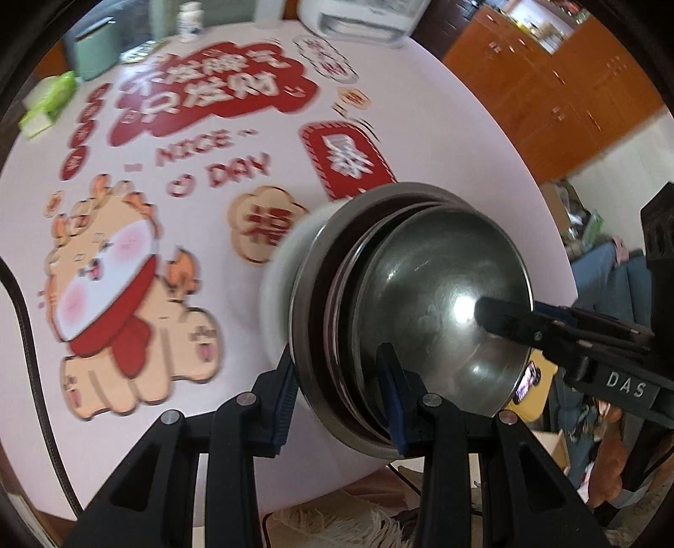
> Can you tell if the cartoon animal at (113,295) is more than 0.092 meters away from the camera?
Yes.
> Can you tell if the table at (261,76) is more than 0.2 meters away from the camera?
Yes.
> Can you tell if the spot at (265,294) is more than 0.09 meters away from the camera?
Yes.
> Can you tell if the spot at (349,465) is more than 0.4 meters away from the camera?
No.
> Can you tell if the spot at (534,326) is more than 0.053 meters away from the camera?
Yes.
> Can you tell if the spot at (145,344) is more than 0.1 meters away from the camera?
Yes.
